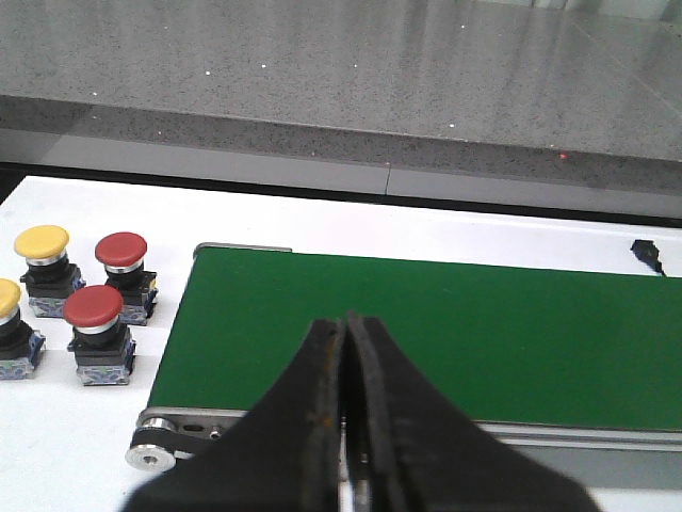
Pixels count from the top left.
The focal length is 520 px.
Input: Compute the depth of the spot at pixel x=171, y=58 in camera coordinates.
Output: ~67.0 centimeters
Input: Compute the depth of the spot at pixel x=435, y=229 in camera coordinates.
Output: ~59.7 centimeters
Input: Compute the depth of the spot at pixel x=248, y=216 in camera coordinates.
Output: ~58.2 centimeters
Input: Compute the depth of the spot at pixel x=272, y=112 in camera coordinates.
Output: ~57.4 centimeters
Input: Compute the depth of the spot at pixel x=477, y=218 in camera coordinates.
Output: ~62.2 centimeters
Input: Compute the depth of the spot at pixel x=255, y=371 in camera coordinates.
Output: ~33.9 centimeters
